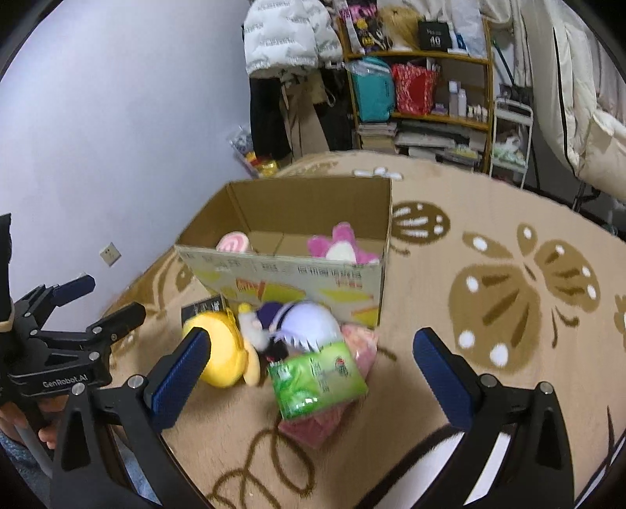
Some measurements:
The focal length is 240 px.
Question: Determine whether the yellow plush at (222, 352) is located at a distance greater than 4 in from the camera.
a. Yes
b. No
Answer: a

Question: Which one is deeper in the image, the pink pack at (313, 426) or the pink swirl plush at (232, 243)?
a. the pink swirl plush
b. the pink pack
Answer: a

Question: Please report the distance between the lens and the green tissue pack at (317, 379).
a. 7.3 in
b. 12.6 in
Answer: a

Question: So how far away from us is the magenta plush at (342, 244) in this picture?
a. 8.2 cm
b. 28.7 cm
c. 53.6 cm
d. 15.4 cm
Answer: b

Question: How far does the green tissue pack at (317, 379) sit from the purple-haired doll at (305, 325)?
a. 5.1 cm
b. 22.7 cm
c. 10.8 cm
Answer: a

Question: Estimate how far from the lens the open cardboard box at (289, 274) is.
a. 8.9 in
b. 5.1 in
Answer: a

